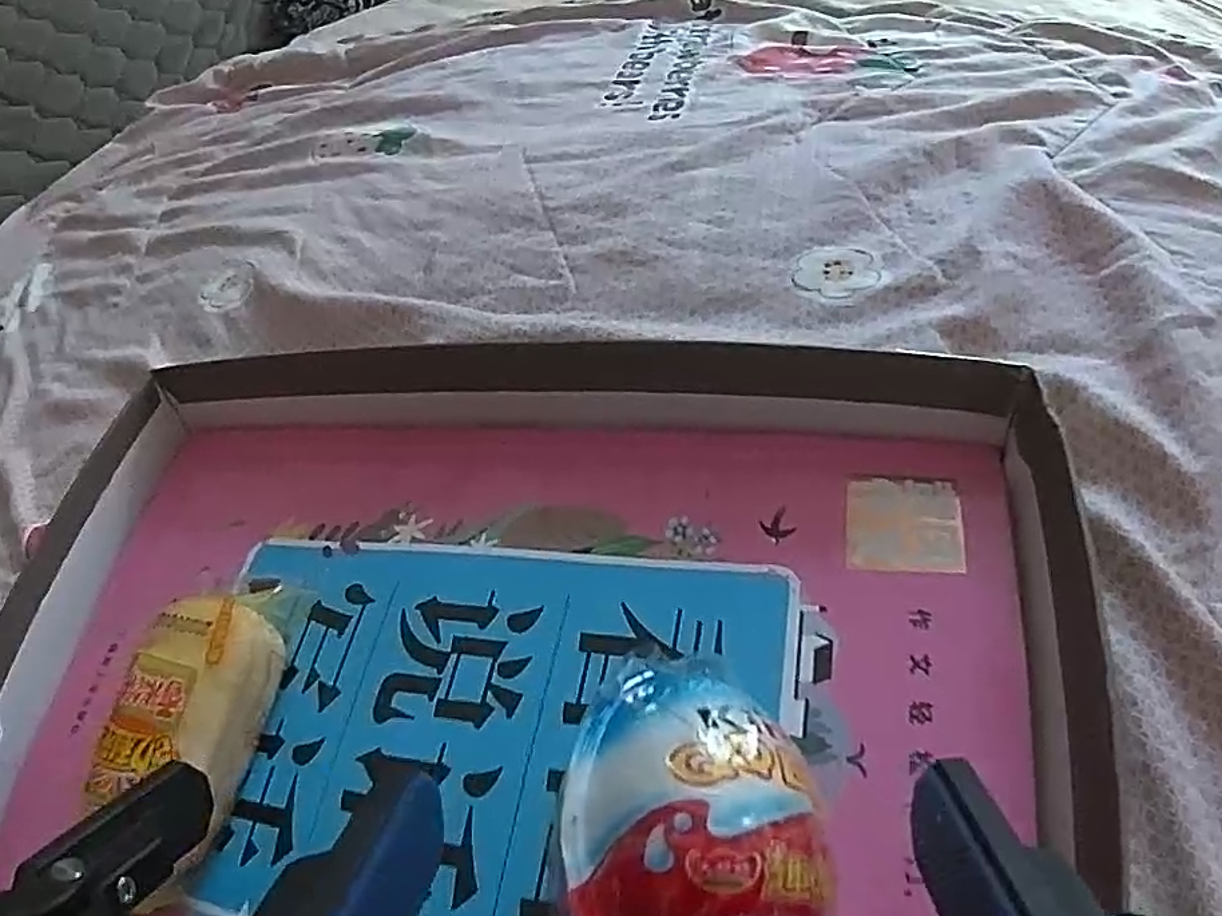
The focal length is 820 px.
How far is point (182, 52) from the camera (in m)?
0.672
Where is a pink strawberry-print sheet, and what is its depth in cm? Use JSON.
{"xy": [822, 161], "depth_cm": 32.9}
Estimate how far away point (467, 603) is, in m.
0.215
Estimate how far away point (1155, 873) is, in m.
0.156
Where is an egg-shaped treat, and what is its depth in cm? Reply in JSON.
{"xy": [702, 884], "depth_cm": 11.7}
